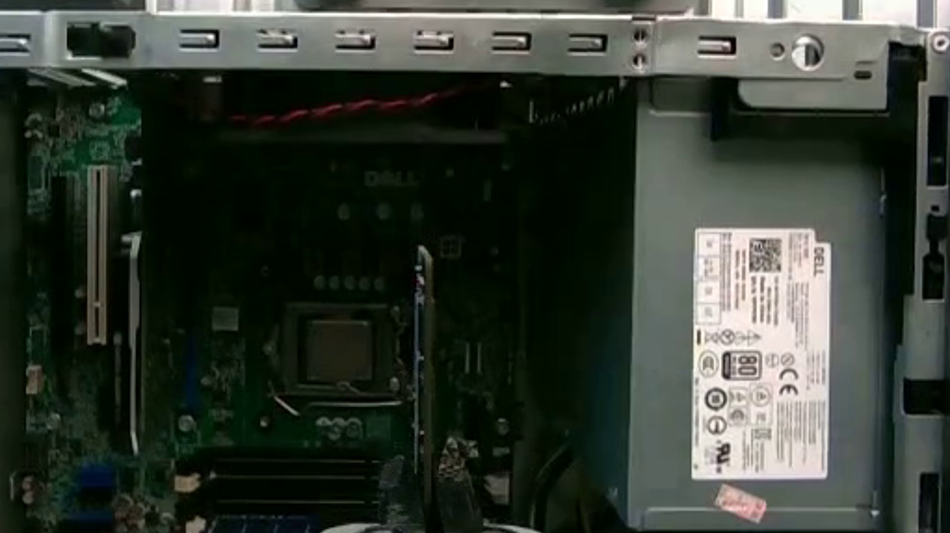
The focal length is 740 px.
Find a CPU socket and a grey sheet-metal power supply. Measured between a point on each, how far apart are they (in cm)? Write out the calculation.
CPU socket: pixel (337, 353), depth ≈ 36.1 cm
Grey sheet-metal power supply: pixel (752, 305), depth ≈ 22.5 cm
Offset across the image ≈ 14.1 cm
Depth offset = 36.1 - 22.5 = 13.6 cm
Distance = √(offset across the image² + depth offset²) = √(14.1² + 13.6²) = 19.6 cm
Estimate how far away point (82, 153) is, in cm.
36.3
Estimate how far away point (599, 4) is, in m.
0.374
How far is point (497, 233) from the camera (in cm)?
36.7
